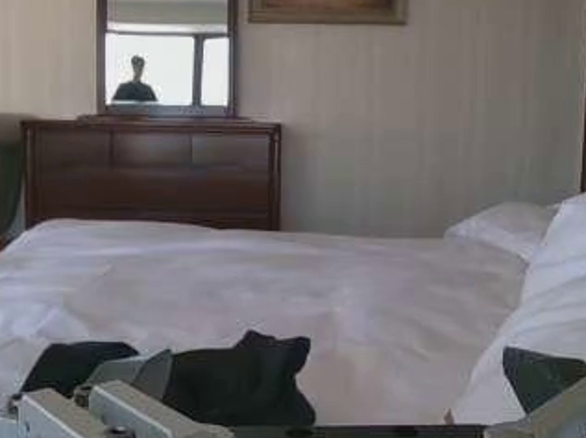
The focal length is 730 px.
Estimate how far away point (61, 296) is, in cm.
103.6
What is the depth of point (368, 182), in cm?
370.1
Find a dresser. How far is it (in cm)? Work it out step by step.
Location: (207, 172)
Opposite edges: (26, 170), (277, 174)
Size in pixels = √((277 − 26)² + (174 − 170)²) = 251 px
Physical size ≈ 110.5 cm
Depth = focal length × physical size / size in pixels = 730 × 110.5 / 251 = 321.4 cm
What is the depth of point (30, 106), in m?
3.63
